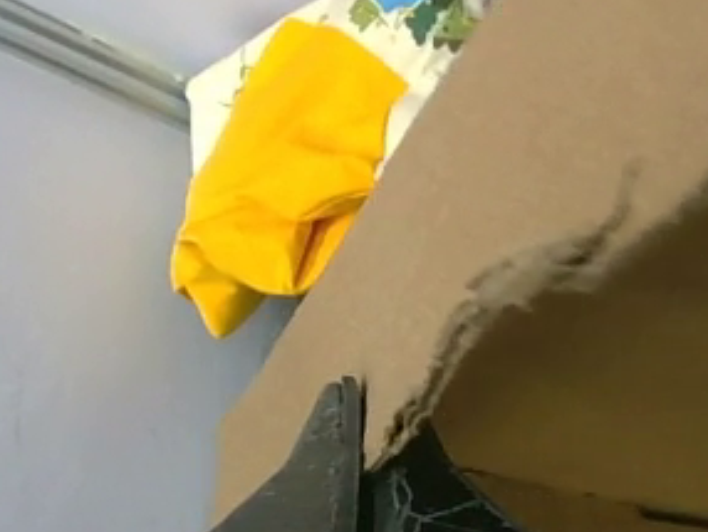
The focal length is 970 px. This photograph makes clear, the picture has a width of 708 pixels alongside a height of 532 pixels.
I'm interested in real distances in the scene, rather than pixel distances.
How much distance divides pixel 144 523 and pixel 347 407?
627mm

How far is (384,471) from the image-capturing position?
0.107m

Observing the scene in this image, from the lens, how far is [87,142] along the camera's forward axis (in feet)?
2.642

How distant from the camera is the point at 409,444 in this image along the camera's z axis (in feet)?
0.373

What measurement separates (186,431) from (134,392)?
0.051 meters

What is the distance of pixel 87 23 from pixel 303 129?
0.999 feet

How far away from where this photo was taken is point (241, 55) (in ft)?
2.404

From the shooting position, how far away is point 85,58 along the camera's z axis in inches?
31.93

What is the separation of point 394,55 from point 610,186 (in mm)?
490

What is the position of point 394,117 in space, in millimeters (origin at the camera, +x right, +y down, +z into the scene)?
(23, -83, 549)

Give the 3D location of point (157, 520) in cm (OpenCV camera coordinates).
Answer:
(-14.6, 19.0, 71.9)

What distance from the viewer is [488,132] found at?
12.8 cm

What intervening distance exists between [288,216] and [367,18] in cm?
13.5

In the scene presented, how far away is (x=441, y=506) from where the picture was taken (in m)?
0.095

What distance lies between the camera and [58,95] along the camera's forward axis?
0.806 m

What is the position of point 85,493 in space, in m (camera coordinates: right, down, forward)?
(-0.194, 0.165, 0.698)

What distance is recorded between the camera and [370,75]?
57.4 centimetres
